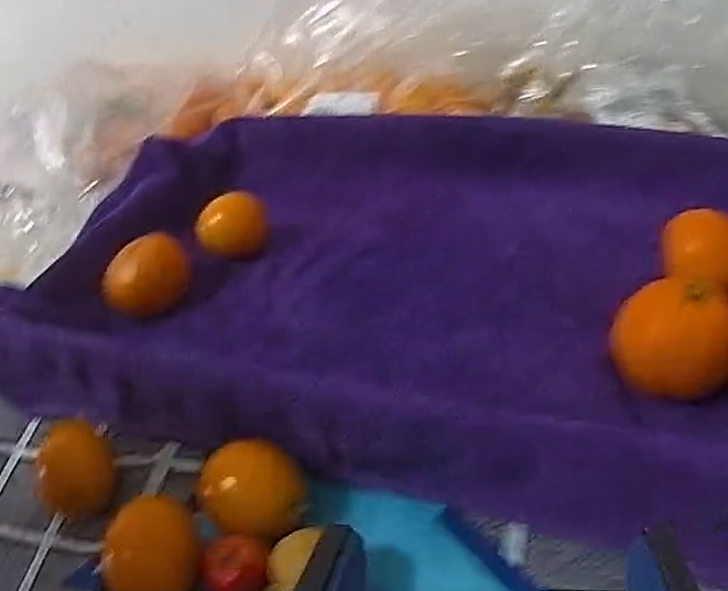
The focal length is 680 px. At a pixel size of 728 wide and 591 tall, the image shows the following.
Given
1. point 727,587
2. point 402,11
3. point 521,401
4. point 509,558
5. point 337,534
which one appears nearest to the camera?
point 337,534

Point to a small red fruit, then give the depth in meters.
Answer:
[234, 569], 0.180 meters

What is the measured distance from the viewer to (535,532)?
186 mm

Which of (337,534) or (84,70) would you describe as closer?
(337,534)

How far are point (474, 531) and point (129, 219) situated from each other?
246mm

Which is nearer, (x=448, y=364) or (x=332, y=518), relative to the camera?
(x=332, y=518)

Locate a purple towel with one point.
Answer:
(463,327)

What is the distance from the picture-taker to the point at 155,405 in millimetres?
237

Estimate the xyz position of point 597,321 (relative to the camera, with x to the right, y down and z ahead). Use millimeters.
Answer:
(89, 9, 249)

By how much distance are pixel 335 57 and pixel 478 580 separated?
35.8 centimetres

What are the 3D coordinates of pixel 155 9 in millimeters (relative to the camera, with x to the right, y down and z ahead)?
(-188, -248, 536)

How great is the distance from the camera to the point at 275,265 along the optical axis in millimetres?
326

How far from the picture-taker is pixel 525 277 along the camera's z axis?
11.09 inches

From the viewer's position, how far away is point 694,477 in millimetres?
151

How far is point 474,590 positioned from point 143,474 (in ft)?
0.42

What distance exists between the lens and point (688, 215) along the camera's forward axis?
234mm

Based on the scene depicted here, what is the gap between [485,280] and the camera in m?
0.28

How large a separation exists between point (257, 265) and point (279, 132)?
0.11 metres

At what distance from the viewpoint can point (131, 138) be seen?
1.395ft
